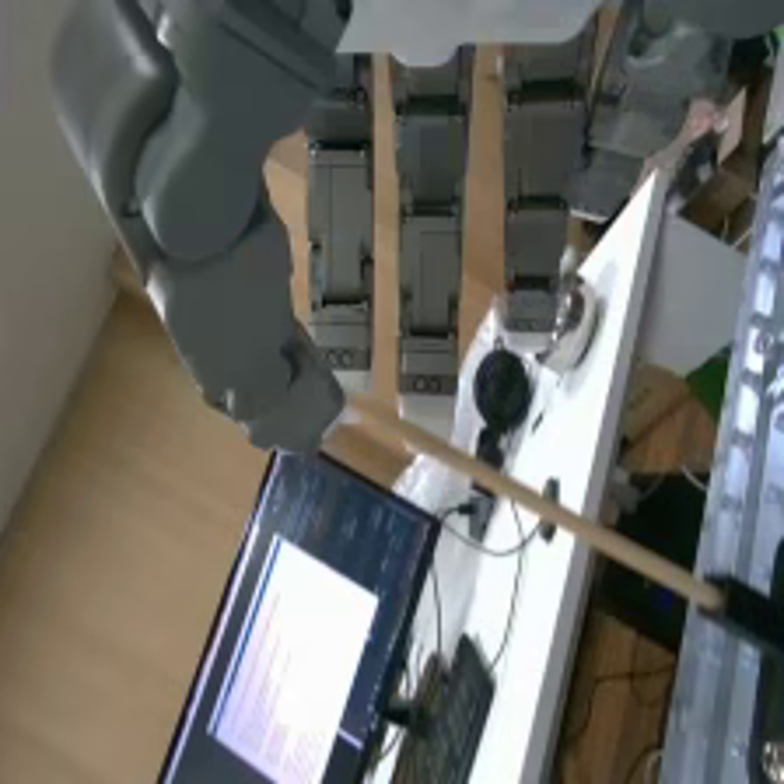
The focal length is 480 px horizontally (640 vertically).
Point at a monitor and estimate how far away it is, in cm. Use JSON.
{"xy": [302, 656], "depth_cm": 82.4}
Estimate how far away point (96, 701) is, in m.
2.24
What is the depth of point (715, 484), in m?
0.23
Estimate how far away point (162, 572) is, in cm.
235.7
